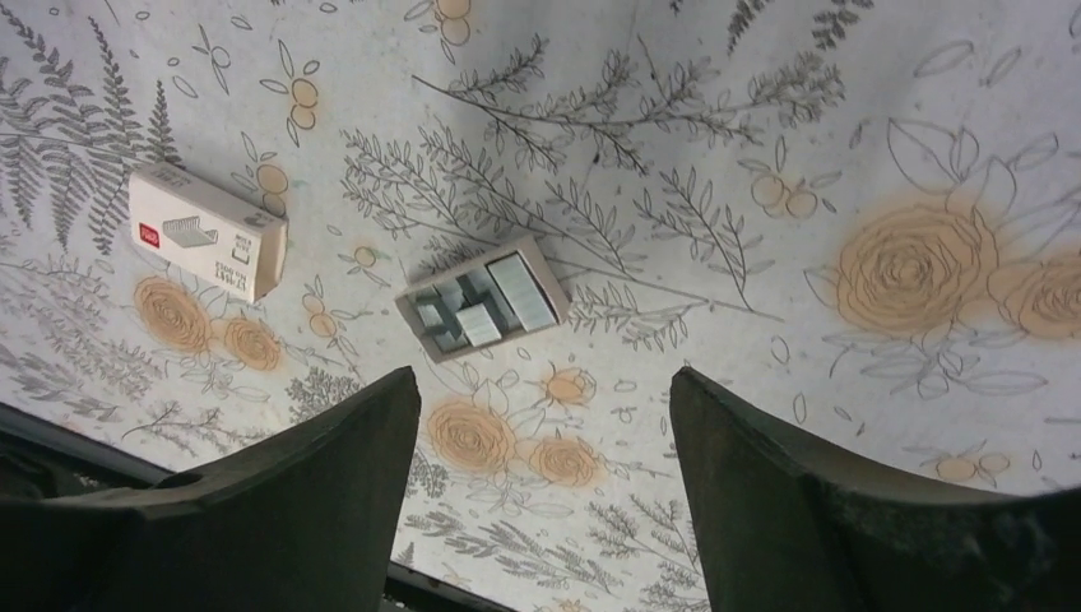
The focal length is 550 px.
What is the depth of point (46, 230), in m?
0.243
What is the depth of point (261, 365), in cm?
25.0
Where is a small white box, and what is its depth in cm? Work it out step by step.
Location: (200, 228)
Opposite edges: (185, 269), (223, 191)
Apparent span = √((223 − 185)² + (269 − 191)²) = 87 px
True span ≈ 3.4 cm
Distance from the camera = focal length × true span ÷ apparent span = 550 × 3.4 ÷ 87 = 21.5 cm
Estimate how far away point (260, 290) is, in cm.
21.0
